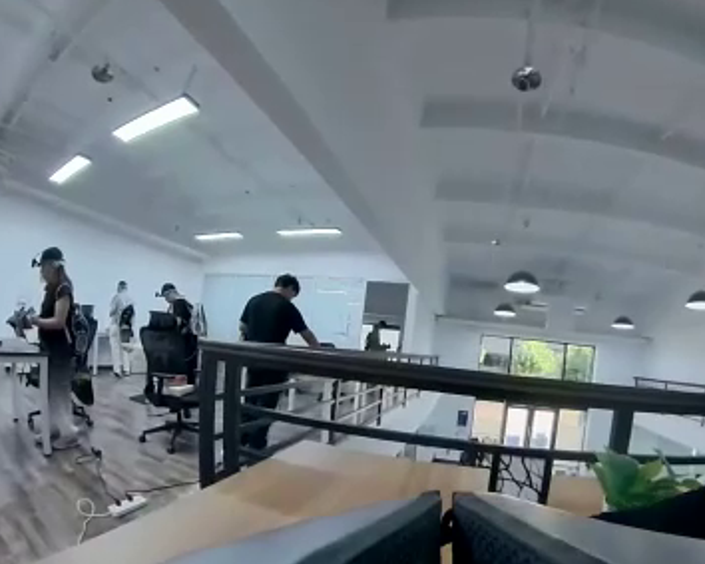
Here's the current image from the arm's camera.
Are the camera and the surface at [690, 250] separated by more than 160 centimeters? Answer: Yes.
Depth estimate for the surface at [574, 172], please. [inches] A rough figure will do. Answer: About 127 inches.
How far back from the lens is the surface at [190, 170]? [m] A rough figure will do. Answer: About 4.52 meters.
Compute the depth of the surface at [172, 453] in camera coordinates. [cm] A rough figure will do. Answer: About 227 centimeters.
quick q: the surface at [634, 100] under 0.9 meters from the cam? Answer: No.
